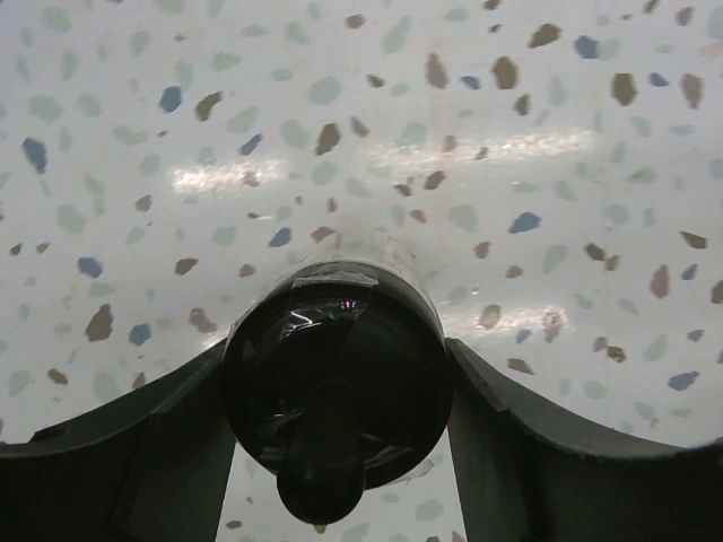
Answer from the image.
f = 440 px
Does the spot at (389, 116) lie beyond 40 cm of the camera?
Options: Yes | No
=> No
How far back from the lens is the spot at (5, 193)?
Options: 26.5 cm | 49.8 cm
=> 26.5 cm
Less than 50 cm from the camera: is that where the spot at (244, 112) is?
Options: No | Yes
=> Yes
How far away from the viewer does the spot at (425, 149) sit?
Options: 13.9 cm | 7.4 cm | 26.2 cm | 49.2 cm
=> 26.2 cm
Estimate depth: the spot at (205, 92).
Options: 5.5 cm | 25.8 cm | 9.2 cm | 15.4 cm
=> 25.8 cm
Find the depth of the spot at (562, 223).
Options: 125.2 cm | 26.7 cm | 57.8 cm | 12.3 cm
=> 26.7 cm
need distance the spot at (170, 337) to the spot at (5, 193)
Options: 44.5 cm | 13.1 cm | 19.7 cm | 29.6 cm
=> 13.1 cm
